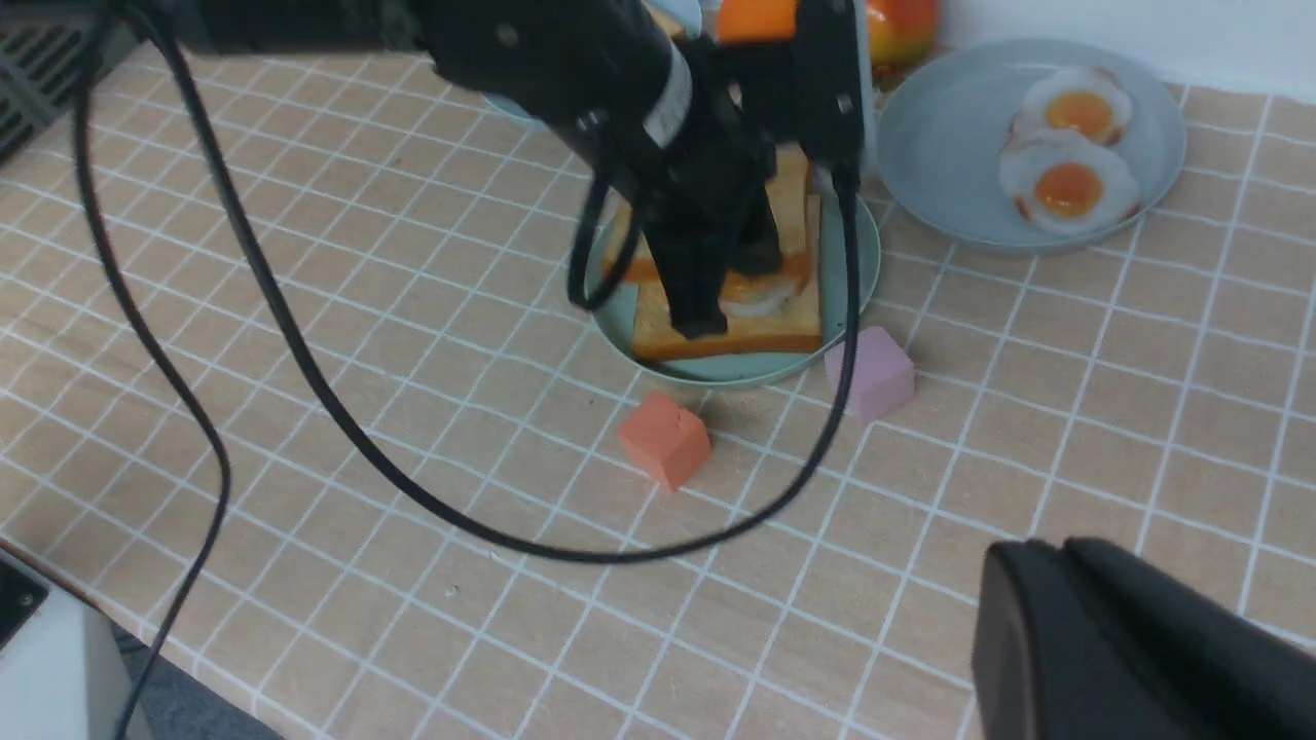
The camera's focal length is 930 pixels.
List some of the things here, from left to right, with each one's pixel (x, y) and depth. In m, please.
- green plate: [615, 320], 0.599 m
- orange block: [661, 438], 0.509 m
- purple block: [883, 380], 0.502 m
- gray plate: [942, 133], 0.635 m
- fried egg: [1062, 183], 0.579 m
- fried egg: [1090, 102], 0.611 m

